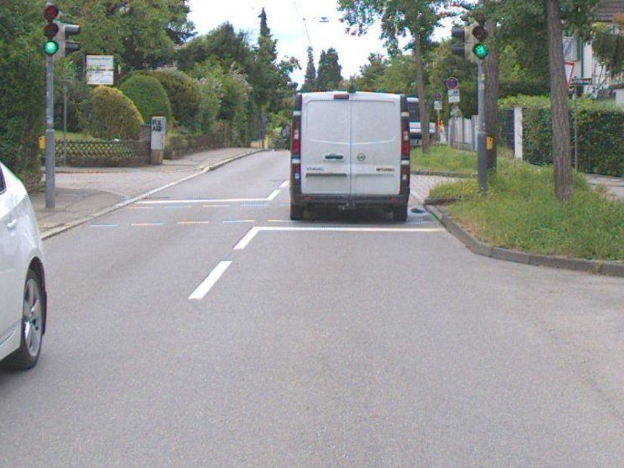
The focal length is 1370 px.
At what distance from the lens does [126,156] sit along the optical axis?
41.3 meters

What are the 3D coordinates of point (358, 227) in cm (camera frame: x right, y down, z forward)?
(68, -9, 1990)

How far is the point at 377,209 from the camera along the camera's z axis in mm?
20200

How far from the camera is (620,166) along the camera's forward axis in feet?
126

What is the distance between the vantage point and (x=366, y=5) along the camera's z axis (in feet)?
140

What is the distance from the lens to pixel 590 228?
47.4 ft

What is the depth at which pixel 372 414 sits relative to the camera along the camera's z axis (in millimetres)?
7287

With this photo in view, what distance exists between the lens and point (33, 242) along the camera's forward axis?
8.61m

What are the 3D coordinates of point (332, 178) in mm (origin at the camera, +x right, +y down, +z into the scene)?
(302, -787, 20130)

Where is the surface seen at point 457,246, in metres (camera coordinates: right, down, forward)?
(1.77, 0.14, 16.57)

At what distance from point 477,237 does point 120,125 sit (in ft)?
106

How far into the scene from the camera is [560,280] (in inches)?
513

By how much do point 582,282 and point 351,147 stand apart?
754 centimetres

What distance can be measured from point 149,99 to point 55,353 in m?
43.0

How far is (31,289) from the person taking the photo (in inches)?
332

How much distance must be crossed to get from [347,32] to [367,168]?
2333 cm

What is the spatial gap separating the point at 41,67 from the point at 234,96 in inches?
1889
